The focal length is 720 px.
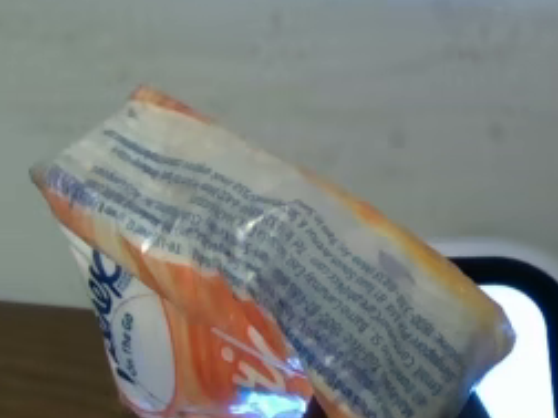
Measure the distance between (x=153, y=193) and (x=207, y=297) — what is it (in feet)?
0.049

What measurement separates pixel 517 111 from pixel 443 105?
0.020 meters

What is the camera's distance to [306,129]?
0.686ft

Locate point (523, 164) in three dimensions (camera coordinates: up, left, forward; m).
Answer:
(0.012, -0.069, 0.194)

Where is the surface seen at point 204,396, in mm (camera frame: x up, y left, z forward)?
(-26, 10, 104)

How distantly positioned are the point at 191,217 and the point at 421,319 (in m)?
0.030

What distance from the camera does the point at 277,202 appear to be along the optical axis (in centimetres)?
8.5

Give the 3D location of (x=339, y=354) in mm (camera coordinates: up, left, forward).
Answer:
(-16, -7, 78)

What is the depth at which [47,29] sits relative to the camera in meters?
0.217

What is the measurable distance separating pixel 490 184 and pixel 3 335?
0.645ft

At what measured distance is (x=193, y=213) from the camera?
89 millimetres

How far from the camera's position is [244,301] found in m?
0.084

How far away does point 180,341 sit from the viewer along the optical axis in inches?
3.90

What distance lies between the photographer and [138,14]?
204 millimetres

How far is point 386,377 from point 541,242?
0.486ft

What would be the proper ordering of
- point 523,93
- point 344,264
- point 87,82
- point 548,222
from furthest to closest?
point 87,82 → point 548,222 → point 523,93 → point 344,264

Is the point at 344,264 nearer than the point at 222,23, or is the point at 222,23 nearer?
the point at 344,264

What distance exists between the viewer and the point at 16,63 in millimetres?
227

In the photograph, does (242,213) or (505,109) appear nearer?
(242,213)

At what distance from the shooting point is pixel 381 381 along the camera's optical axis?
7.6cm

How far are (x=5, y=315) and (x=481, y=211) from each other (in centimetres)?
19.6

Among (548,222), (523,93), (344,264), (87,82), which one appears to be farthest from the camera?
(87,82)

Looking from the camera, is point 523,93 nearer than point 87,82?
Yes
